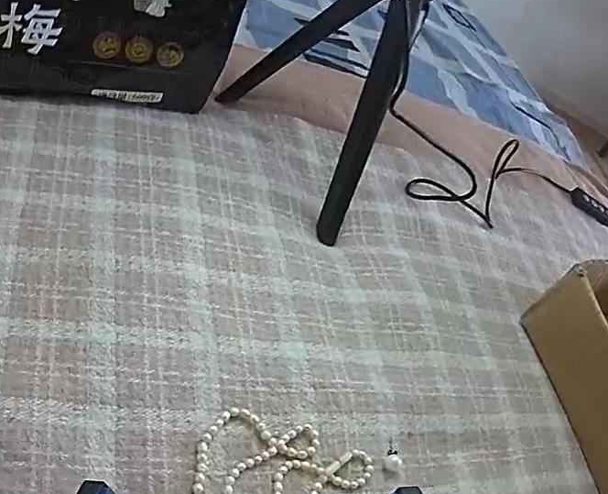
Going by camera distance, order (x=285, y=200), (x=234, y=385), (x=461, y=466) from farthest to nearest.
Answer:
(x=285, y=200)
(x=461, y=466)
(x=234, y=385)

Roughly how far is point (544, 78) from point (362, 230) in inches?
72.17

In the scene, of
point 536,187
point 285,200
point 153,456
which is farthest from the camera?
point 536,187

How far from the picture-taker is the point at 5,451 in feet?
0.596

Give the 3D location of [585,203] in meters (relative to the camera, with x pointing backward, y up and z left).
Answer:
(-0.581, 0.061, -0.316)

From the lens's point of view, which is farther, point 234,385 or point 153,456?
point 234,385

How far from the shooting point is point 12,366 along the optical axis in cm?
20.6

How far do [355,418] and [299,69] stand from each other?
0.315 meters

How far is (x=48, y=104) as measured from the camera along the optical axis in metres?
0.316

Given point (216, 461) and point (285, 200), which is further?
point (285, 200)

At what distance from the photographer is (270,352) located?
0.888 ft

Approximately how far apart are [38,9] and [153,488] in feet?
0.861

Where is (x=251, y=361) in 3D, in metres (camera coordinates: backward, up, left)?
(-0.262, -0.054, 0.025)

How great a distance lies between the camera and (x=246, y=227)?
32.1 centimetres

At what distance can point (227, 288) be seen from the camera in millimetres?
285

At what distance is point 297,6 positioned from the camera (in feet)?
2.078

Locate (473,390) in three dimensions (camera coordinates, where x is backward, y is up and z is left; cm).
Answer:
(-31.7, -8.2, -10.2)

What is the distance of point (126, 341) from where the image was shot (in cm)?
23.7

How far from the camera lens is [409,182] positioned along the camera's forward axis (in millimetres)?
426

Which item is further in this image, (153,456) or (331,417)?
(331,417)

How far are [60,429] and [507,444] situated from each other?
245 mm

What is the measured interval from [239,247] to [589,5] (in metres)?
1.875

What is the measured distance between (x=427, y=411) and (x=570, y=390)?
124 millimetres
